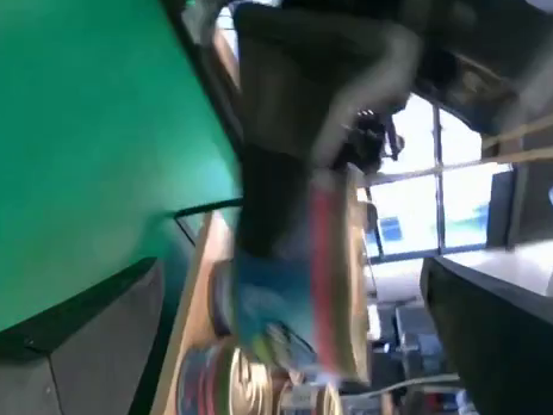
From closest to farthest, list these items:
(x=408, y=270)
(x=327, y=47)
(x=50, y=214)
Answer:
(x=327, y=47) → (x=50, y=214) → (x=408, y=270)

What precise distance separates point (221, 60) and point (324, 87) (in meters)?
0.497

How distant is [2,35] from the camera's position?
0.232m

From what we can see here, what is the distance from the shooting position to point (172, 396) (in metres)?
0.267

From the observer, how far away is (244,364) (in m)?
0.295

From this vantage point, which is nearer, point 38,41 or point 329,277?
point 329,277

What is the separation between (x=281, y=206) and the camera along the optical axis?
0.424ft

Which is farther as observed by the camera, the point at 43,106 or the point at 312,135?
the point at 43,106

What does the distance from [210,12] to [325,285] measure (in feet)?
1.488

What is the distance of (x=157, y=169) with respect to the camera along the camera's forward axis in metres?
0.381

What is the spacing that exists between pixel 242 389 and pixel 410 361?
131.32 inches

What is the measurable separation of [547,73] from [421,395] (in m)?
3.589

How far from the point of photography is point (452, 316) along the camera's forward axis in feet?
0.304

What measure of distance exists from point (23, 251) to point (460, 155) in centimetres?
388.8

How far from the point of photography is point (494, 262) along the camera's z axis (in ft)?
13.340

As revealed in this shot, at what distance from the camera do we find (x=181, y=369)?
28.2cm

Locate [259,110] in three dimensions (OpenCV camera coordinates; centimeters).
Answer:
(-0.6, -3.3, 13.0)

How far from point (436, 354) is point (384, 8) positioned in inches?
141.28

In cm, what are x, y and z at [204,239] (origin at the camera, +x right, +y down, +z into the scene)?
(-6.8, 3.0, 36.1)

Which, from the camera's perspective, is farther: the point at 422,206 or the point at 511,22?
the point at 422,206

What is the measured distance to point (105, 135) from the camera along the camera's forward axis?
1.027 ft

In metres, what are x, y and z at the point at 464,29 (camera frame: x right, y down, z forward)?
(0.078, -0.074, 0.163)

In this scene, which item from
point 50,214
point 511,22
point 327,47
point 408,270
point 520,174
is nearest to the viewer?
point 327,47
